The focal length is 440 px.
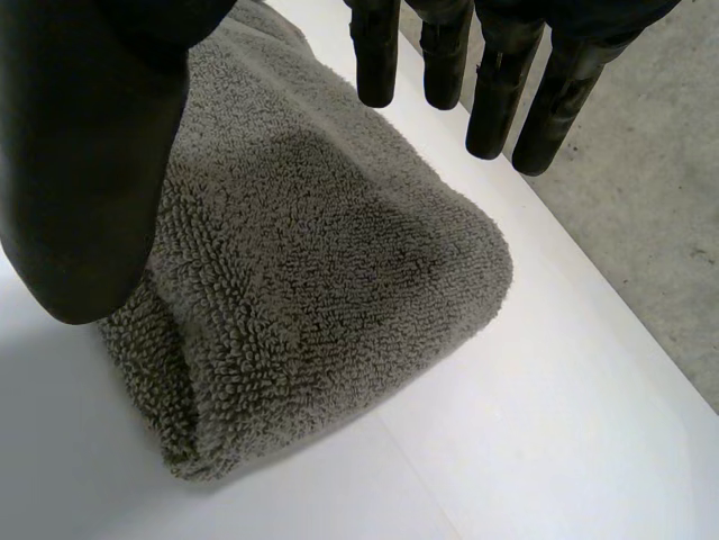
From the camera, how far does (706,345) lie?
571mm

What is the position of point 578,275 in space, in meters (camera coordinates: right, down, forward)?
(0.270, 0.011, 0.535)

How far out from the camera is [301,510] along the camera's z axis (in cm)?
15.2

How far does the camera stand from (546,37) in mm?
596

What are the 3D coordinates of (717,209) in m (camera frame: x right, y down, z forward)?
(0.442, -0.069, 0.535)

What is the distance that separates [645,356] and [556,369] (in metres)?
0.273

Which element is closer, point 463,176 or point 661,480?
point 661,480

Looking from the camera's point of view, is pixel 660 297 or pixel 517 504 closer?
pixel 517 504

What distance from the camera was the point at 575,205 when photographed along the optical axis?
0.622 metres

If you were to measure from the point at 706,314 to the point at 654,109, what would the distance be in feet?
0.885

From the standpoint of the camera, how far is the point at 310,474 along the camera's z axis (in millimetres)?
161

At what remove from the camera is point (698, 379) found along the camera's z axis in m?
0.583

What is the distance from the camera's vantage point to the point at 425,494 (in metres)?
0.185

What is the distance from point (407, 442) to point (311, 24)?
440 mm

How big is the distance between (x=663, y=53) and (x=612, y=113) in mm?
81

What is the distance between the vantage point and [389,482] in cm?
17.8

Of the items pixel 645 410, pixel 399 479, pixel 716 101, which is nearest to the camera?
pixel 399 479

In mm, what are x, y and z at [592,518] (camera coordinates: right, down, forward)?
(134, 142, 247)

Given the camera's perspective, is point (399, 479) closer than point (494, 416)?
Yes

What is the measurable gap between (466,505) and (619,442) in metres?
0.196

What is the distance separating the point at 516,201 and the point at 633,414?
0.911ft

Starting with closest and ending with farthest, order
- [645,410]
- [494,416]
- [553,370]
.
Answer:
[494,416]
[553,370]
[645,410]

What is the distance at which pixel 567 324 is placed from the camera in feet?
1.313
